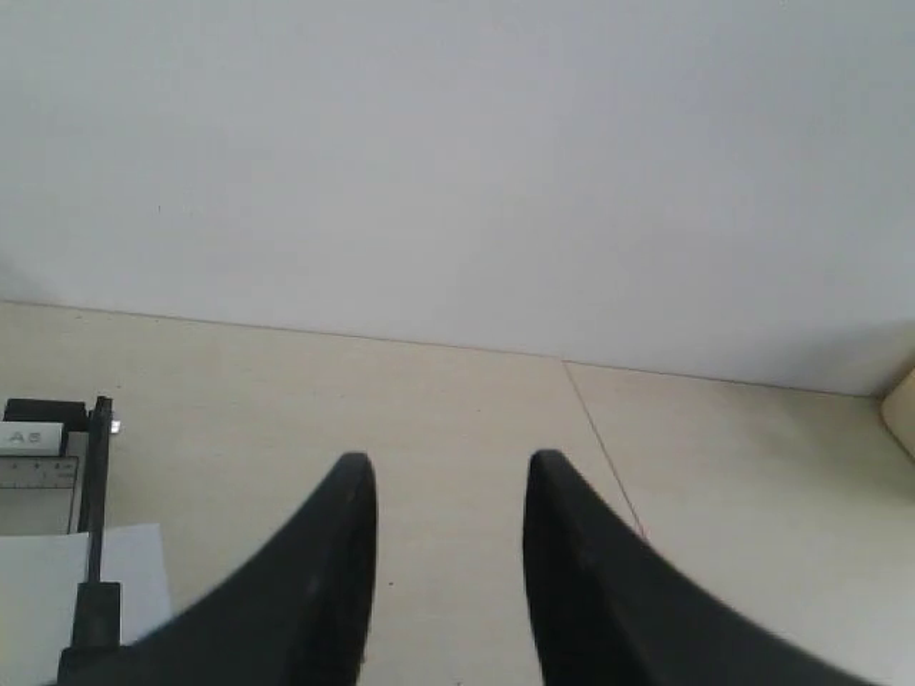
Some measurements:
To grasp the paper near [43, 568], the jaws have to slide left.
In the pointing direction, the distance still to close between the jaws and the paper near [43, 568] is 18.2 centimetres.
The gripper's vertical error to the paper near [43, 568], expressed in its own frame, is 16.5 centimetres down.
